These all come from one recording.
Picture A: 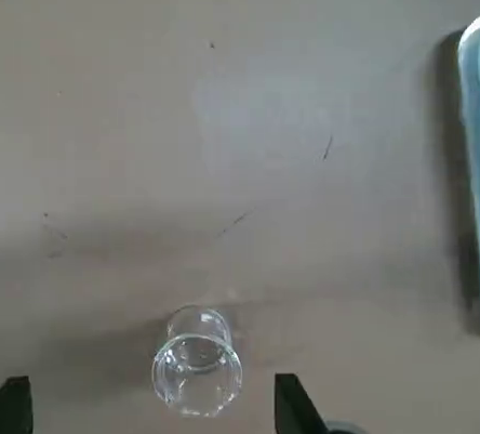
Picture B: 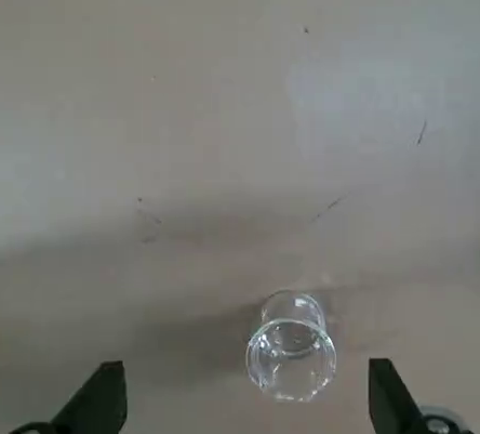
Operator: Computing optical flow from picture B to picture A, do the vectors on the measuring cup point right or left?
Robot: left
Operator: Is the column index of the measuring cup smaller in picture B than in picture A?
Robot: no
